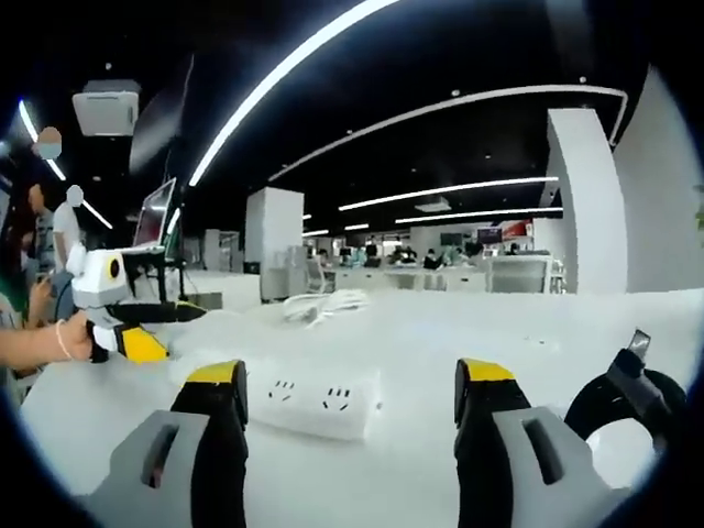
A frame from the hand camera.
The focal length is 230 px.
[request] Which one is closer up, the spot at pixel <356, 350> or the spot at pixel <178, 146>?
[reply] Of the spot at pixel <178, 146> and the spot at pixel <356, 350>, the one nearer the lens is the spot at pixel <356, 350>.
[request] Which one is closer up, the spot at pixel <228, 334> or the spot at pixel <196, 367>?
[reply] Of the spot at pixel <196, 367> and the spot at pixel <228, 334>, the one nearer the lens is the spot at pixel <196, 367>.
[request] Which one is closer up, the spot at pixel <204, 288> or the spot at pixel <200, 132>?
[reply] Of the spot at pixel <200, 132> and the spot at pixel <204, 288>, the one nearer the lens is the spot at pixel <204, 288>.
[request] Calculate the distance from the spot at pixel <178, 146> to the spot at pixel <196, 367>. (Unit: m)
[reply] The distance separating the spot at pixel <178, 146> and the spot at pixel <196, 367> is roughly 4.09 metres.
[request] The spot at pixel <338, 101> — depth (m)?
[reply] In camera coordinates, the spot at pixel <338, 101> has a depth of 2.32 metres.
